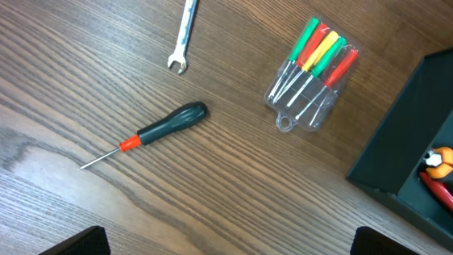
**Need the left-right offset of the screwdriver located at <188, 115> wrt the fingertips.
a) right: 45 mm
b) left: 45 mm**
b

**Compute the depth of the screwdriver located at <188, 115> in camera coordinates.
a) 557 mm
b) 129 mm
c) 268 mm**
c

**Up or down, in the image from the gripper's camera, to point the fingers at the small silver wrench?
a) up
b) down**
a

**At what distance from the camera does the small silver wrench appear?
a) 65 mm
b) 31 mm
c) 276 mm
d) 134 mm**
c

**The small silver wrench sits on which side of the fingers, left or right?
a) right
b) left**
b

